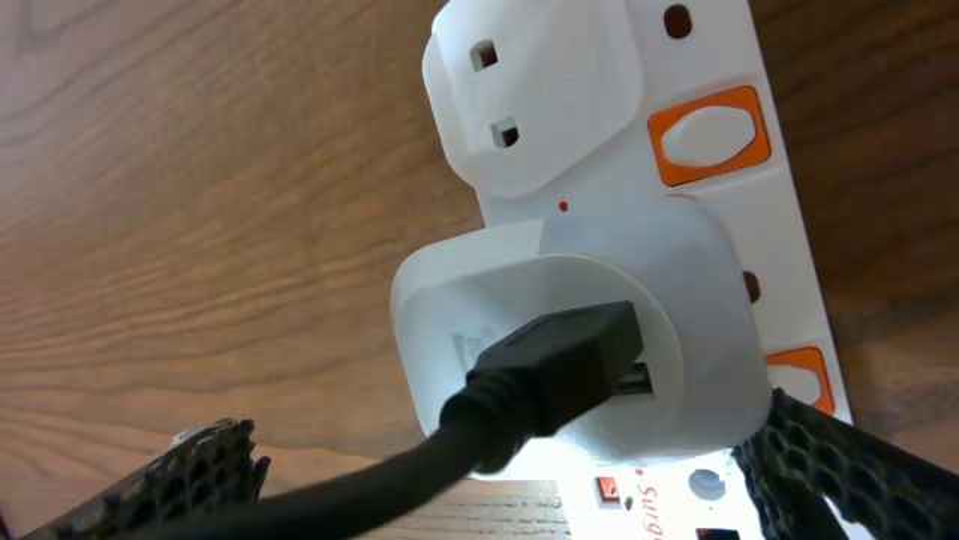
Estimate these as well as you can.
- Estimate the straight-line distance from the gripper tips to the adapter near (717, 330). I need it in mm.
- The adapter near (717, 330) is 50 mm away.
